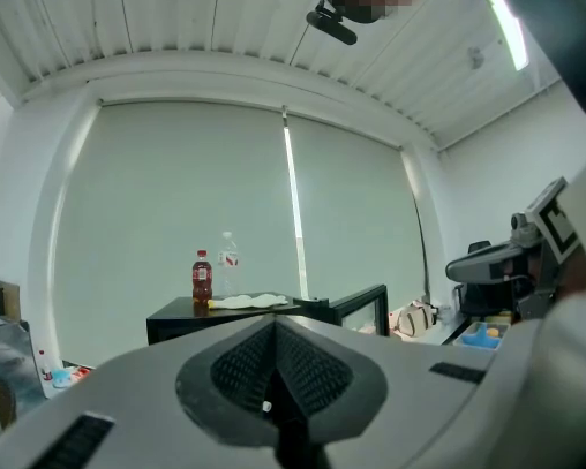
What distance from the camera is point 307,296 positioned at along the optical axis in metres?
1.225

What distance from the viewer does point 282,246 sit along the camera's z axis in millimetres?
1216

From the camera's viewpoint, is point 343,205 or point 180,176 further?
point 343,205

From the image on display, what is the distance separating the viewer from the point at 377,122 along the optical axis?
1846mm

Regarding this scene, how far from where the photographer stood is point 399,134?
2024mm

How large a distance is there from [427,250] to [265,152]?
2.174m

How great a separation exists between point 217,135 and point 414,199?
2.411 meters

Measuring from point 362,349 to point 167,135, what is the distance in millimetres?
1605

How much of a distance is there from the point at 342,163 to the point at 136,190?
1.764 m

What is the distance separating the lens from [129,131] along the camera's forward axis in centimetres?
89.7

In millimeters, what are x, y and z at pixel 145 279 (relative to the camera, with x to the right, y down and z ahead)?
(-884, 286, 824)

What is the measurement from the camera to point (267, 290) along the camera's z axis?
3.653 feet

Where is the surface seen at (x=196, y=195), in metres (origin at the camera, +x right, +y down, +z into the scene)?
(-0.646, -0.265, 1.043)

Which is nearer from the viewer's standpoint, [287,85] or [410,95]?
[287,85]

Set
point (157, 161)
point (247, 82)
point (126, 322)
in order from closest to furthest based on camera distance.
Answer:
point (126, 322)
point (157, 161)
point (247, 82)

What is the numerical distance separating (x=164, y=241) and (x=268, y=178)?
2.832 ft

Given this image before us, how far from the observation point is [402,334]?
56.08 inches

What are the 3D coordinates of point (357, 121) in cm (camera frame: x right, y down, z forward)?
(77.3, -130.2, 176.5)

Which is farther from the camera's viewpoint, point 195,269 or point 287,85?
point 287,85

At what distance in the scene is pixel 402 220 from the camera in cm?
185.4

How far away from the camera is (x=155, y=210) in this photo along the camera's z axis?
3.001 ft

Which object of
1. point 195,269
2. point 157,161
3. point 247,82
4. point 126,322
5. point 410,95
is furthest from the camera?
point 410,95

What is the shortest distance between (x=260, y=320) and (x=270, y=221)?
1.133m
